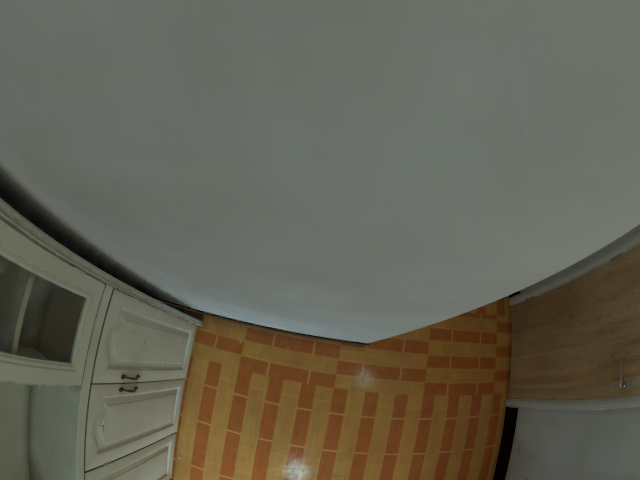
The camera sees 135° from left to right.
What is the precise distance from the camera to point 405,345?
1640 mm

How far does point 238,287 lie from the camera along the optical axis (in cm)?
68.3

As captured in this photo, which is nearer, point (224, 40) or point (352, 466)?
point (224, 40)

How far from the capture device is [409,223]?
27.2 centimetres

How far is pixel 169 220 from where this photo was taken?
366 millimetres

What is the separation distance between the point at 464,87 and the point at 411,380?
1.809 m

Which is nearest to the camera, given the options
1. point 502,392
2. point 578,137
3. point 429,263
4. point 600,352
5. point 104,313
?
point 578,137

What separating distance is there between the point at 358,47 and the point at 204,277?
2.167ft

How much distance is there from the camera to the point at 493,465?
48.45 inches

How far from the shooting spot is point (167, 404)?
1.147 m

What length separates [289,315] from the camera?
960 millimetres

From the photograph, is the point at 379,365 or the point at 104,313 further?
the point at 379,365

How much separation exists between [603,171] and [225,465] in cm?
201.5

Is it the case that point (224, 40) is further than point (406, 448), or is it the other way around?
point (406, 448)

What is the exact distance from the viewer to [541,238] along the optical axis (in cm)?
24.2

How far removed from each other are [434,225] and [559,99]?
179 millimetres

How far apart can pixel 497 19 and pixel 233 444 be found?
1.940 m

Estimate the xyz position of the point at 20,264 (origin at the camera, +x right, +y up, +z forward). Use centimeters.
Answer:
(-71.0, -5.8, 35.7)

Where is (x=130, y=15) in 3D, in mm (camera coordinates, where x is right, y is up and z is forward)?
(-117, 138, 97)

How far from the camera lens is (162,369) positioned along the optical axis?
1.118m

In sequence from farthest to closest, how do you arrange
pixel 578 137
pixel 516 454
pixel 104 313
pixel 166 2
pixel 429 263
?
pixel 516 454 → pixel 104 313 → pixel 429 263 → pixel 578 137 → pixel 166 2

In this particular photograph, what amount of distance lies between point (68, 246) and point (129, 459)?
0.990 meters

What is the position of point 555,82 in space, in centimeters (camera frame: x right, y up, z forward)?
(13.8, 9.2, 9.7)
